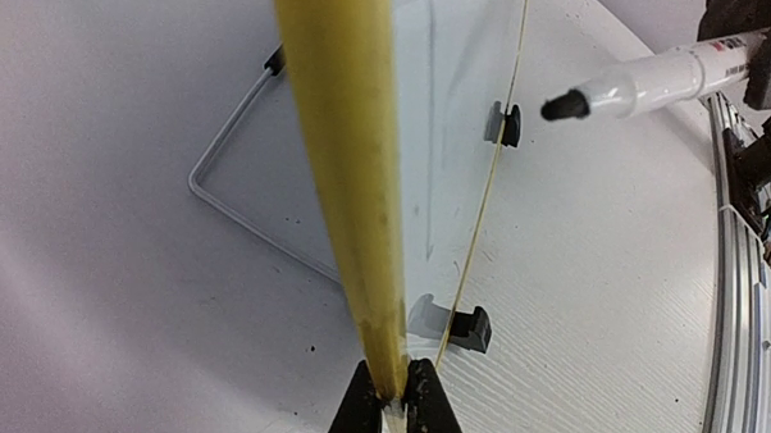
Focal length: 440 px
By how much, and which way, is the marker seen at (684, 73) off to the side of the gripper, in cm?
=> 4.8cm to the right
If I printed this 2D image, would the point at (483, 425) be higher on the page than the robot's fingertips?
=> no
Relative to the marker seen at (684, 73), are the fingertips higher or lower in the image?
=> lower
